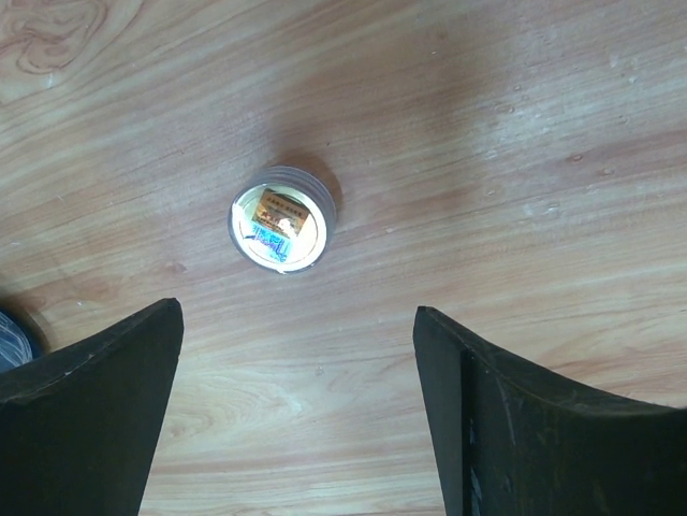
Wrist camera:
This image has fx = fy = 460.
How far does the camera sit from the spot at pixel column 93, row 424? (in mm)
89 millimetres.
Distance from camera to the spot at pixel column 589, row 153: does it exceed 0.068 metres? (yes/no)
Yes.
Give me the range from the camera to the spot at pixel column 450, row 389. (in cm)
10.8 centimetres.
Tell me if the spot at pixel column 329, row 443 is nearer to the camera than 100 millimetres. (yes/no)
No.
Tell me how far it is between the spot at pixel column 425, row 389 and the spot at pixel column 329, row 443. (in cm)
14.0 centimetres.
